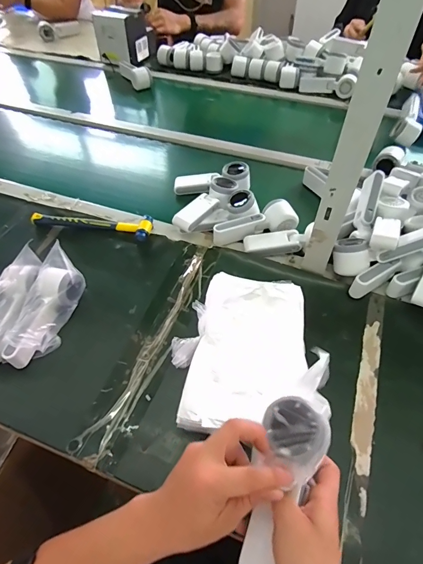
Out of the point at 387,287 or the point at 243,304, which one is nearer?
the point at 243,304

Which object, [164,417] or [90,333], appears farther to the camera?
[90,333]

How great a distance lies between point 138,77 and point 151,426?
1050 millimetres

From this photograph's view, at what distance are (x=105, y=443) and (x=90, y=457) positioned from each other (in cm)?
2.3

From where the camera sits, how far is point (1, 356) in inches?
19.73

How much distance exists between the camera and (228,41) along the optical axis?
114.0 centimetres

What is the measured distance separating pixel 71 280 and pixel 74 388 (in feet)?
0.557

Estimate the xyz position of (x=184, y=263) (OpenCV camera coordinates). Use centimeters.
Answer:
(-5.1, -3.5, 64.6)

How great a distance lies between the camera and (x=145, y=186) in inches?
45.94

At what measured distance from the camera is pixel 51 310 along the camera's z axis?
540 millimetres

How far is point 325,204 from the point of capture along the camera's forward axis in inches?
20.03

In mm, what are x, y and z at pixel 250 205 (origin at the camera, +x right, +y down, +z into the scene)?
(77, -149, 673)

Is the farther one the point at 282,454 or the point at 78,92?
the point at 78,92

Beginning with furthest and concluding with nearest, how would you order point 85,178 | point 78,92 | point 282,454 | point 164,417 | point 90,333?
point 78,92, point 85,178, point 90,333, point 164,417, point 282,454

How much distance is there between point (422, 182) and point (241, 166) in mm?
386

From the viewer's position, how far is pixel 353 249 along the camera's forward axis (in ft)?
1.882

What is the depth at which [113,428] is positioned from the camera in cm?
46.3

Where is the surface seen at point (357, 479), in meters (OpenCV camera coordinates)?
(0.180, 0.244, 0.428)

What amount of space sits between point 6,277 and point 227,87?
0.963m

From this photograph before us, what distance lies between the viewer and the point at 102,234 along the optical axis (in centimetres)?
68.5

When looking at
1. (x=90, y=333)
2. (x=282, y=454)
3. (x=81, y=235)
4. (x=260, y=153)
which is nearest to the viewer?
(x=282, y=454)

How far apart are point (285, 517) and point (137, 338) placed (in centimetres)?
32.9

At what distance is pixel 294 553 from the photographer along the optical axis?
287mm
